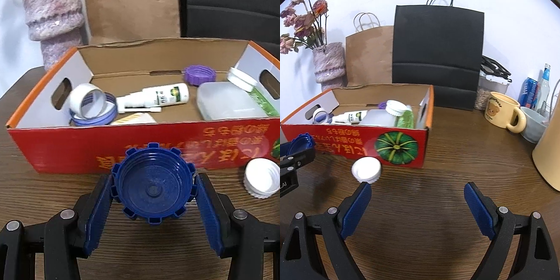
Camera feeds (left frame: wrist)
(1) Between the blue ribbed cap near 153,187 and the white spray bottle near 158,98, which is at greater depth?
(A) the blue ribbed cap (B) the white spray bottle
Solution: B
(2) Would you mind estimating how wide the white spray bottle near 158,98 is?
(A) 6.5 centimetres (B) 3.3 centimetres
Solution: B
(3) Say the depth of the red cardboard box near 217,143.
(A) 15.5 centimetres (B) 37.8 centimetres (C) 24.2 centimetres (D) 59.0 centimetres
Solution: A
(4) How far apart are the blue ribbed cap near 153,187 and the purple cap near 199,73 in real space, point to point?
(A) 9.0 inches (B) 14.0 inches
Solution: A
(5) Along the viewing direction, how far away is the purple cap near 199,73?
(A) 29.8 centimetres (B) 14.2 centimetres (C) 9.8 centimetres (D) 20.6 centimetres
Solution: A
